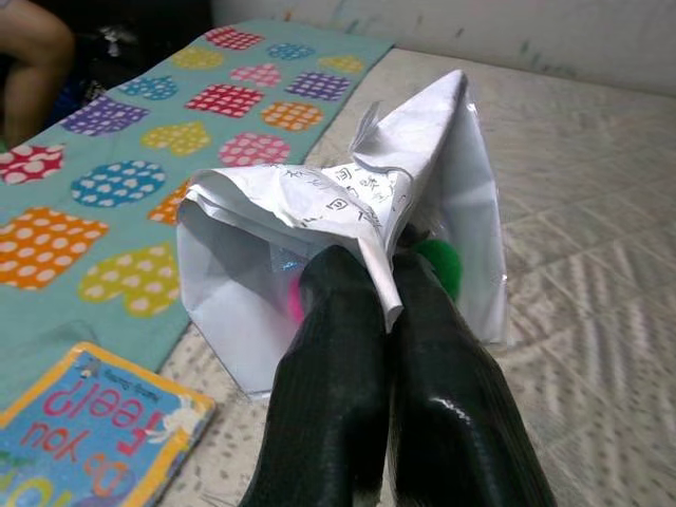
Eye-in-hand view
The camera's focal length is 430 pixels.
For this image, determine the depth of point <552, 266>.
0.597 meters
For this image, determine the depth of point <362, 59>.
1.136 meters
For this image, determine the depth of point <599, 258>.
0.618 meters
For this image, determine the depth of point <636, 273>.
0.600 meters
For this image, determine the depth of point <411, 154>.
0.116 meters
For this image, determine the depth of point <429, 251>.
0.121 meters
